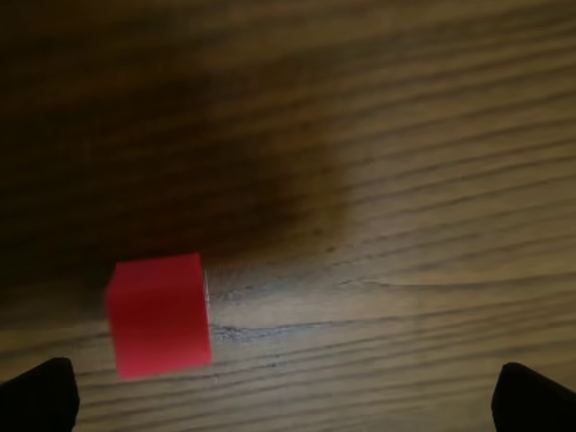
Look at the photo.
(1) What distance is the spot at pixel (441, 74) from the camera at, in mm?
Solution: ~154 mm
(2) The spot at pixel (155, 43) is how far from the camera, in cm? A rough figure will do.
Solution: ~13 cm
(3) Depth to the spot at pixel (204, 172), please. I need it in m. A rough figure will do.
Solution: ~0.14 m
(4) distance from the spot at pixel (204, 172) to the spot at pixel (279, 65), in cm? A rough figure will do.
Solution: ~4 cm
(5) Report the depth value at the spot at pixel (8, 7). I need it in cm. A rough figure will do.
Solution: ~12 cm
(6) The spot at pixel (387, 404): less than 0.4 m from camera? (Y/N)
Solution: Y
